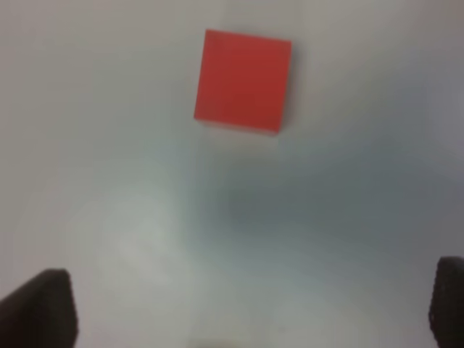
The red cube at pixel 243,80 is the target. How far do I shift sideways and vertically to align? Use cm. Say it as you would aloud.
Right: zero centimetres, up: four centimetres

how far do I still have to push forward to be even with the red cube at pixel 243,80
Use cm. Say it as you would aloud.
Nine centimetres

